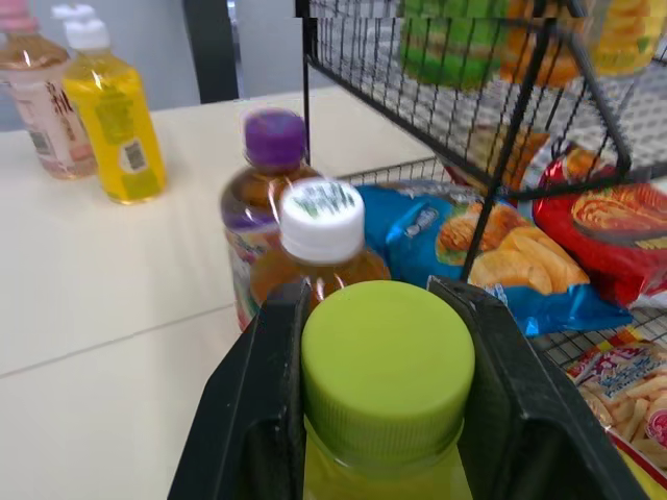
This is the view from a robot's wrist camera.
Depth check: which is nearer the camera, the spot at pixel (260, 325) or the spot at pixel (199, 77)? The spot at pixel (260, 325)
Give me the range from the camera to the spot at pixel (626, 141). (in cm) 10.6 centimeters
Where along the depth axis is the spot at pixel (252, 207), counting from the camera in cm? 20.2 centimeters
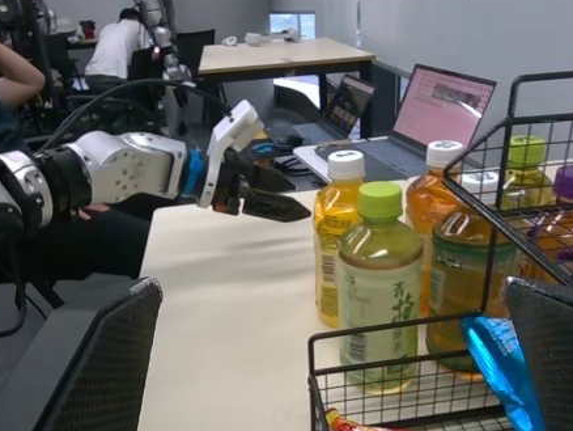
Depth check: which is nearer the camera, the spot at pixel (5, 184) or the spot at pixel (50, 401)? The spot at pixel (50, 401)
Give me the range from the camera to the spot at pixel (510, 413). (in cm) 27.8 centimeters
Where along the depth axis is the spot at pixel (404, 270), counting from the camera in cm? 34.7 centimeters
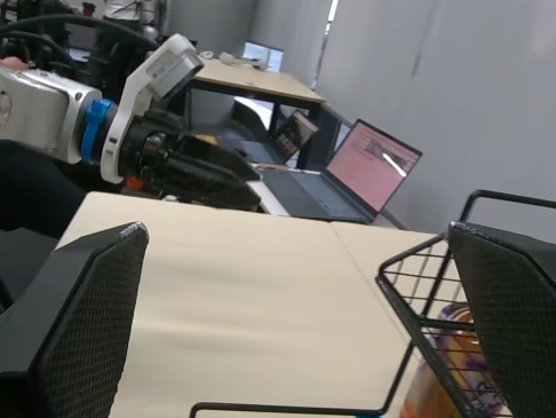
Depth check: which is nearer the camera, the spot at pixel (420, 377) or the spot at pixel (205, 408)? The spot at pixel (205, 408)
Give me the range from the camera to the spot at pixel (125, 207). (in cm) 65.0 centimeters
Where along the depth axis is the spot at pixel (174, 188), counting from the camera in cm? 32.0 centimeters
